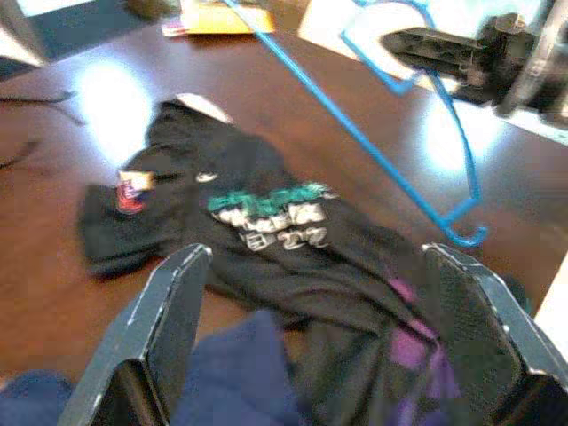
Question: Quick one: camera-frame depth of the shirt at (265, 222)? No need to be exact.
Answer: 13 inches

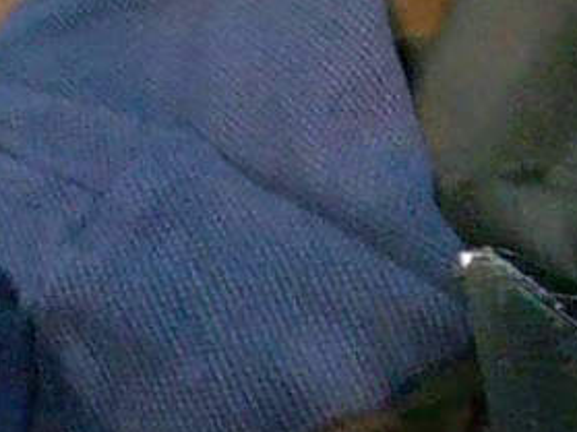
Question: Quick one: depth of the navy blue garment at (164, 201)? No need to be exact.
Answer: 4 inches

